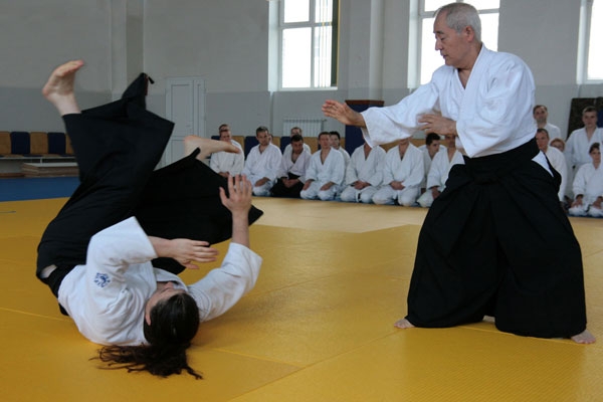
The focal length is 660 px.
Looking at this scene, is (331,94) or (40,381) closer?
(40,381)

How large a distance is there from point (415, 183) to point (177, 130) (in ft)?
27.6

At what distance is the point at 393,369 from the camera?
2.54 metres

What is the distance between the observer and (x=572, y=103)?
36.9 feet

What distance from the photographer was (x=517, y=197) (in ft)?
9.95

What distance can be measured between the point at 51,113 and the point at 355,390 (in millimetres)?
14987

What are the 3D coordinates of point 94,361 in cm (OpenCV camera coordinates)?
(-80, 62, 258)

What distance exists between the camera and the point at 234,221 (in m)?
3.07

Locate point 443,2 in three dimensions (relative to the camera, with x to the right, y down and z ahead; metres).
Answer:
(2.76, -3.86, 12.91)

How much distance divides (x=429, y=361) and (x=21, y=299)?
2201 millimetres

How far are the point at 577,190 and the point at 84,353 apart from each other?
25.9 ft

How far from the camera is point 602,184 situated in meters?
8.82

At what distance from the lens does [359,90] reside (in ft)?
43.8

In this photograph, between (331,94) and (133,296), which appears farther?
(331,94)

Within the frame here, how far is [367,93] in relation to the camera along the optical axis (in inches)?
521

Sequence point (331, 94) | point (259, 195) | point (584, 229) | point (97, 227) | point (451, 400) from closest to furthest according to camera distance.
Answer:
point (451, 400), point (97, 227), point (584, 229), point (259, 195), point (331, 94)

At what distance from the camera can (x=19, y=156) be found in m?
14.2

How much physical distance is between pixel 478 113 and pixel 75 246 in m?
1.86

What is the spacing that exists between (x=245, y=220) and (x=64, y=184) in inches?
419

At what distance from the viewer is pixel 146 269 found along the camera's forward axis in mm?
2740

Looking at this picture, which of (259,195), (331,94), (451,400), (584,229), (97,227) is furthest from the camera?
(331,94)

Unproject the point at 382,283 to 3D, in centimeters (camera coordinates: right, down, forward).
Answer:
(51, 52, 415)

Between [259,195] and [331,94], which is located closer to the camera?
[259,195]
